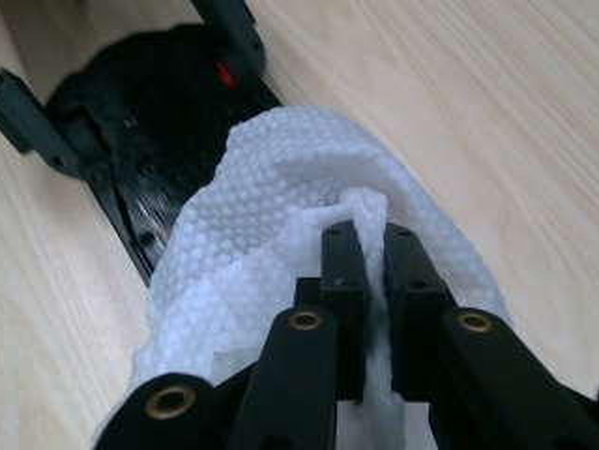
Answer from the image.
Prompt: Of the two, the white wet wipe at pixel (304, 214) and the spot at pixel (87, 310), which is closest to the camera?
Response: Going with the white wet wipe at pixel (304, 214).

Prompt: How far does the white wet wipe at pixel (304, 214) sit from the spot at pixel (73, 21)? Report lengths in inches. A rough figure will do.
Response: They're about 7 inches apart.

Prompt: Who's closer to the camera, the spot at pixel (264, 29) or the spot at pixel (38, 126)?
Response: It's the spot at pixel (38, 126).

Prompt: What is the true 3D distance from the spot at pixel (87, 310) to the spot at pixel (347, 342)? Report lengths in inches. A rough figure will do.
Response: 4 inches or so.

Prompt: The spot at pixel (96, 274) — depth? Report lengths in inches. A rough figure will do.
Response: Around 6 inches.

Prompt: Is it the spot at pixel (347, 342) or the spot at pixel (73, 21) that's farther from the camera?
Response: The spot at pixel (73, 21) is the farther one.

